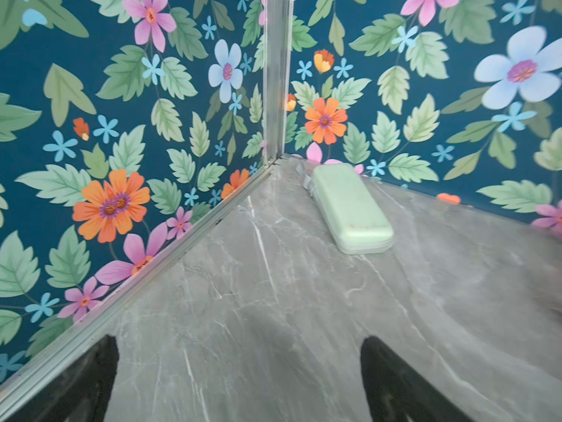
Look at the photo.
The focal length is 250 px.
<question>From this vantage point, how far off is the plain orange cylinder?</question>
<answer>I can't spot any plain orange cylinder.</answer>
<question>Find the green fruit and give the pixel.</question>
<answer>This image doesn't seem to have a green fruit in it.</answer>
